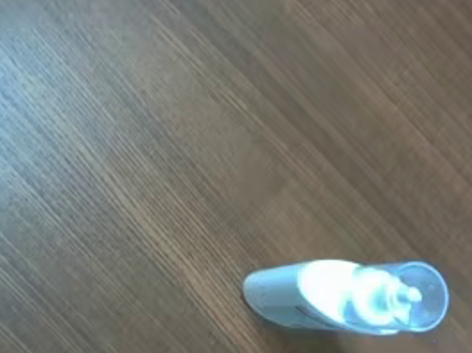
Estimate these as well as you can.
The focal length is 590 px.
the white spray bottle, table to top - 131 mm
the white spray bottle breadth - 32 mm
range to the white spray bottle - 283 mm
